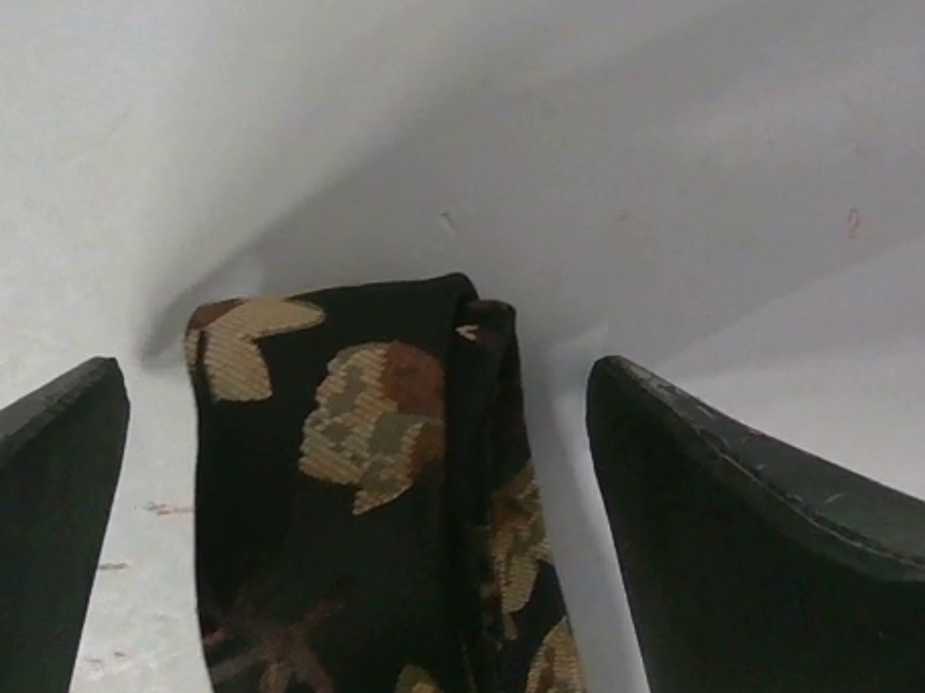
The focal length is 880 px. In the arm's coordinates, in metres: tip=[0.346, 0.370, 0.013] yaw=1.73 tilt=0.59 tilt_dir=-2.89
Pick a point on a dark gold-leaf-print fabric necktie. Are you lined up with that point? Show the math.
Dark gold-leaf-print fabric necktie: at (387, 633)
Where the gripper would land: (350, 372)
Error right in the image ≈ 0.008 m
Error up in the image ≈ -0.012 m
Image right, in the arm's axes = (cos(yaw), sin(yaw)) = (cos(1.73), sin(1.73)) = (-0.159, 0.987)
Image up, in the arm's axes = (-sin(yaw), cos(yaw)) = (-0.987, -0.159)
Move = error right * image right + error up * image up = 0.008 * (-0.159, 0.987) + (-0.012) * (-0.987, -0.159) = (0.011, 0.010) m
New position = tip + move = (0.346, 0.370) + (0.011, 0.010) = (0.357, 0.380) m
Distance to move = sqrt(0.011^2 + 0.010^2) = 0.015 m
Lined up (within 0.02 m)? 0.015 < 0.02, so yes
